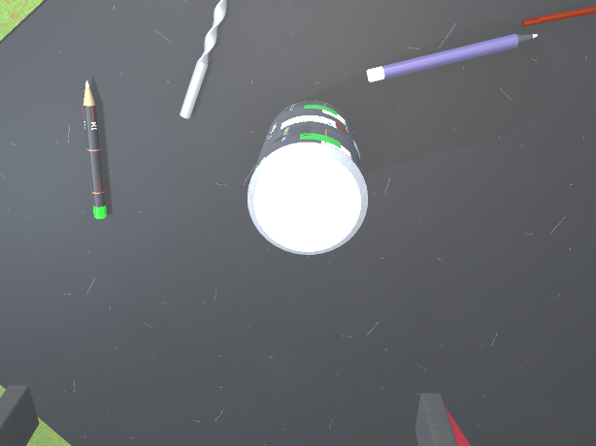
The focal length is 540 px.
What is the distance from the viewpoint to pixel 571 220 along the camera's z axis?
16.42 inches

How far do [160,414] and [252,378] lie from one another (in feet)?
0.333

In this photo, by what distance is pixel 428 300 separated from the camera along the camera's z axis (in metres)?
0.451

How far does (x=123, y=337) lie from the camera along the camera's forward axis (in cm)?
48.0

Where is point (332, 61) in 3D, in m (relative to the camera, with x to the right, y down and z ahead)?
(0.024, -0.113, 0.376)

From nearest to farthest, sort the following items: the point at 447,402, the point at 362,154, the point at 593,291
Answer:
the point at 362,154, the point at 593,291, the point at 447,402

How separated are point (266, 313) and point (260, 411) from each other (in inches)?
4.35

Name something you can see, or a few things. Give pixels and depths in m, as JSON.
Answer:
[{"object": "pen", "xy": [447, 56], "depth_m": 0.364}, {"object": "can", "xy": [309, 180], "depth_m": 0.284}]

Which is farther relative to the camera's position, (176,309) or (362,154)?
(176,309)

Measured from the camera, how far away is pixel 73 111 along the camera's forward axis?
15.69 inches

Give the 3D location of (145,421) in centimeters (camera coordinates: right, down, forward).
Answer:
(-14.8, 19.2, 51.8)

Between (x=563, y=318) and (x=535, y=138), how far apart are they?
16.4cm

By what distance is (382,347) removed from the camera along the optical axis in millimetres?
472

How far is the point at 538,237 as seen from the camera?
42.4 cm

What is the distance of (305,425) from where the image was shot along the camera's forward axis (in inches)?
20.17

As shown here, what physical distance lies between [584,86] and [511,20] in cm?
7.3

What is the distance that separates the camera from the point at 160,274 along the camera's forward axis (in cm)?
45.2

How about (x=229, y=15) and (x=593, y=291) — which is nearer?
(x=229, y=15)
